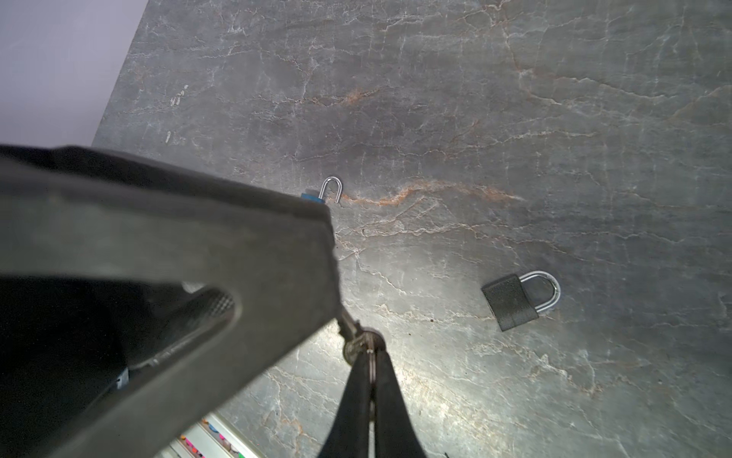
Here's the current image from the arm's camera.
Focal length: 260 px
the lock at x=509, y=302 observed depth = 19 centimeters.
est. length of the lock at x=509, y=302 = 5 centimeters.
